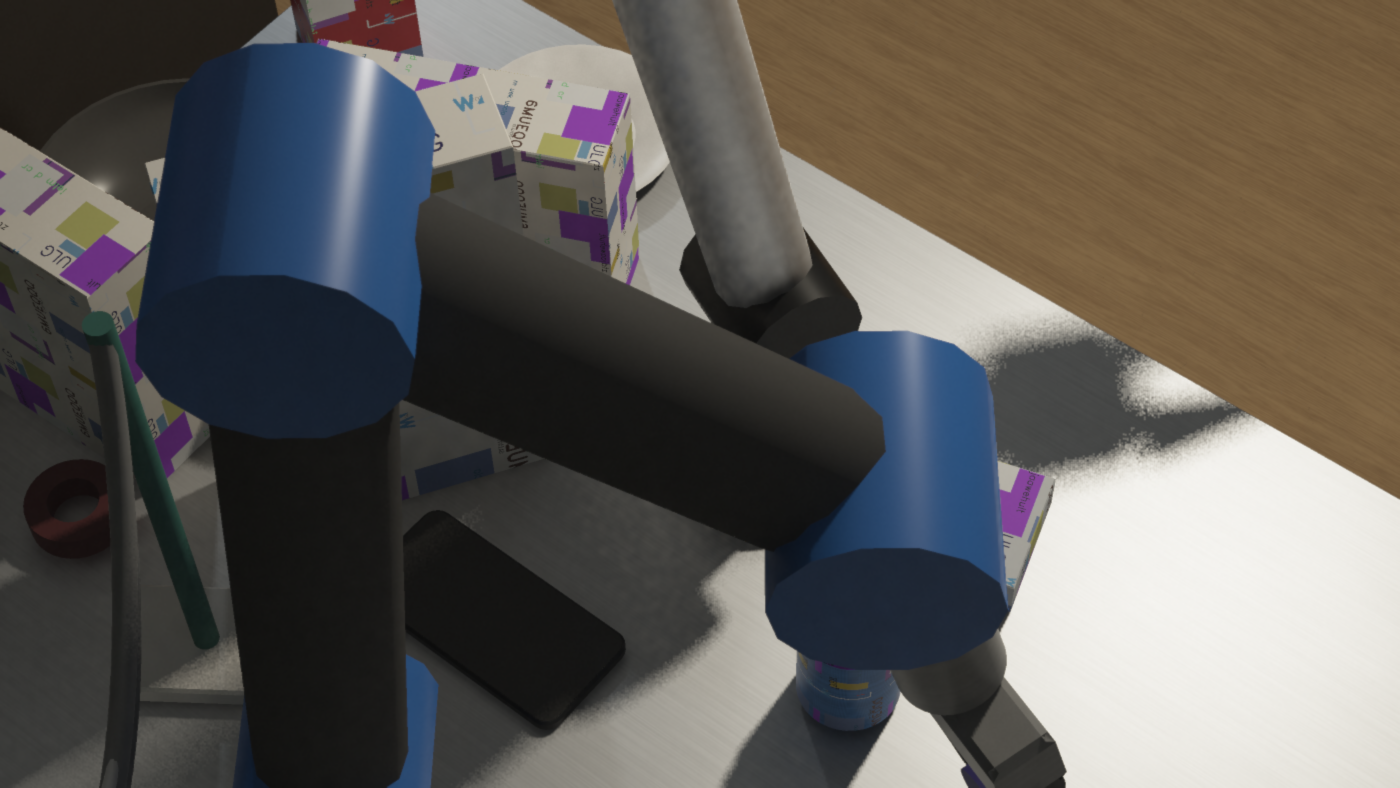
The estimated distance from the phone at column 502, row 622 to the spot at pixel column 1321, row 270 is 1.2 metres.
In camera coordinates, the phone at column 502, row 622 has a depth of 1.5 metres.
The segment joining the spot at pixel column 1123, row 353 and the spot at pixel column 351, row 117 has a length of 0.8 metres.
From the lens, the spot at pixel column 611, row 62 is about 1.8 metres away.
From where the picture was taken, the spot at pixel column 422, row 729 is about 1.3 metres away.
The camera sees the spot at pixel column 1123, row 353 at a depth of 1.6 metres.
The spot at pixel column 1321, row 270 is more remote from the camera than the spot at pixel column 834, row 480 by 1.4 metres.
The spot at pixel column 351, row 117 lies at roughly 0.9 metres from the camera.
